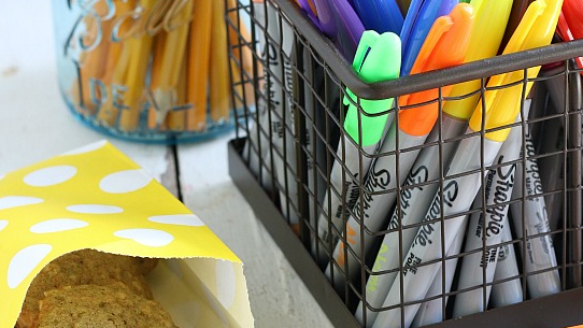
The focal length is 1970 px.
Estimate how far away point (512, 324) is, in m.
0.717
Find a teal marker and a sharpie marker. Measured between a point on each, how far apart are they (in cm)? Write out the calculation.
Teal marker: pixel (358, 133), depth: about 65.4 cm
Sharpie marker: pixel (467, 173), depth: about 67.2 cm
Offset across the image: about 4.0 cm
Depth offset = 67.2 - 65.4 = 1.8 cm
Distance = sqrt(offset across the image^2 + depth offset^2) = sqrt(4.0^2 + 1.8^2) = 4.4 cm
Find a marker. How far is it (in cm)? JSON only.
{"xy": [443, 136], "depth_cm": 67.7}
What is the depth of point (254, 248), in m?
0.794
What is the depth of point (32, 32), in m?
0.969
